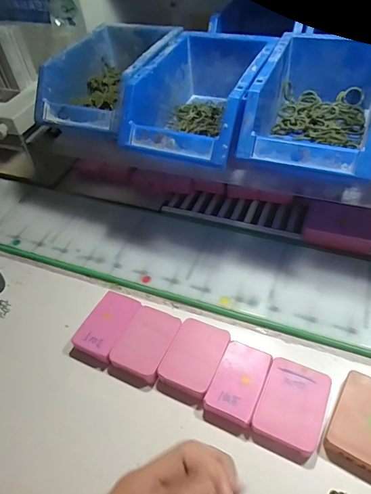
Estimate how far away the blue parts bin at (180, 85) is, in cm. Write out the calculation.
Endpoints: (118, 142), (277, 39)
Physical span: about 21.0 cm
Span in the image = sqrt((277 - 118)^2 + (142 - 39)^2) = 189 px
Focal length: about 380 px
Depth = focal length * physical span / span in the image = 380 * 21.0 / 189 = 42.2 cm
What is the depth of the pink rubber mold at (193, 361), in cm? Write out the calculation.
Endpoints: (209, 324), (175, 398)
Physical span: about 7.9 cm
Span in the image = sqrt((209 - 175)^2 + (398 - 324)^2) = 81 px
Depth = focal length * physical span / span in the image = 380 * 7.9 / 81 = 37.1 cm
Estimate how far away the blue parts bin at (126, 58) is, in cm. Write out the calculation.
Endpoints: (35, 122), (181, 28)
Physical span: about 21.5 cm
Span in the image = sqrt((181 - 35)^2 + (122 - 28)^2) = 174 px
Depth = focal length * physical span / span in the image = 380 * 21.5 / 174 = 47.0 cm
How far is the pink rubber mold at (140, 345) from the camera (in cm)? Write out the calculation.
Endpoints: (164, 312), (131, 383)
Physical span: about 8.0 cm
Span in the image = sqrt((164 - 131)^2 + (383 - 312)^2) = 78 px
Depth = focal length * physical span / span in the image = 380 * 8.0 / 78 = 39.0 cm
